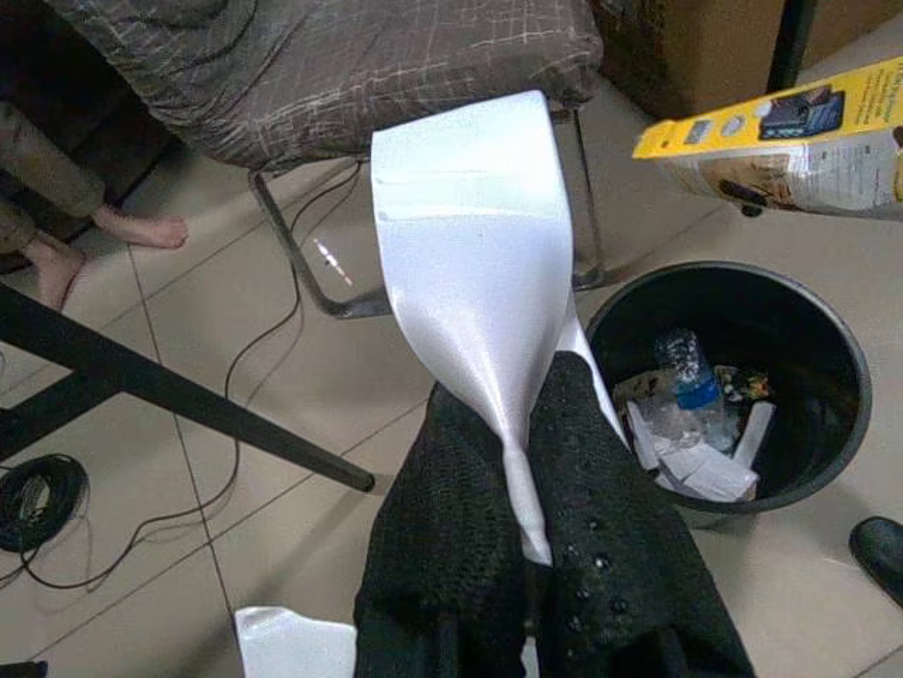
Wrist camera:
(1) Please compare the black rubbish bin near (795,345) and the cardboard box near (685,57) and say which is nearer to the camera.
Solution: the black rubbish bin
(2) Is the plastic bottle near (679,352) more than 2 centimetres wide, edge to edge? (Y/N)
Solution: Y
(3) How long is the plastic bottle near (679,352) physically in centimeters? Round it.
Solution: 15 centimetres
